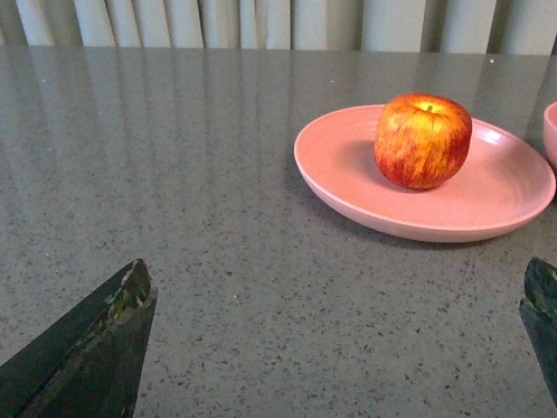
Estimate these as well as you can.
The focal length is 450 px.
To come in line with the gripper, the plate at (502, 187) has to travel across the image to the left.
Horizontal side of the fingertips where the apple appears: right
